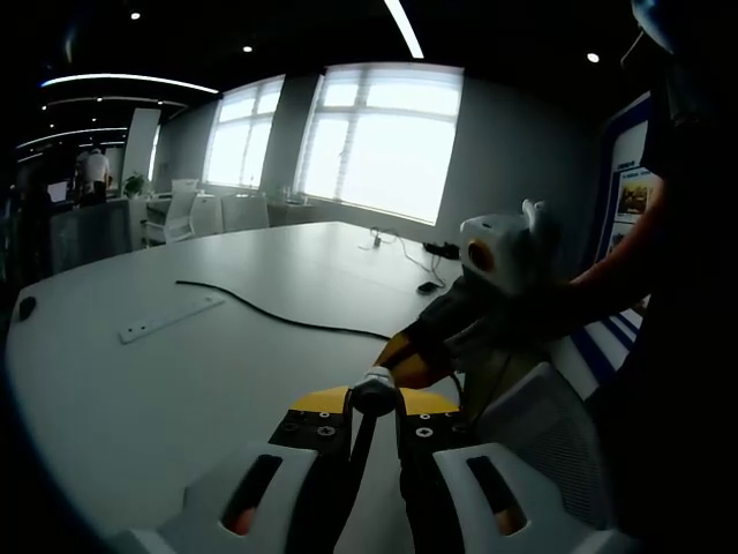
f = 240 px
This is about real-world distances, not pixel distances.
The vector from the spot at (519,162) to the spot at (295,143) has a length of 9.0 feet.
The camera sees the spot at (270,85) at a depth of 9.6 feet.
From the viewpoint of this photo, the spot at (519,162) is 5.7 feet away.
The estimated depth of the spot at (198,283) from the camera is 1.9 feet.
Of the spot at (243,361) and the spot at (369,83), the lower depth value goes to the spot at (243,361).
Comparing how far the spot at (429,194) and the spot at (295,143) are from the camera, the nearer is the spot at (429,194).
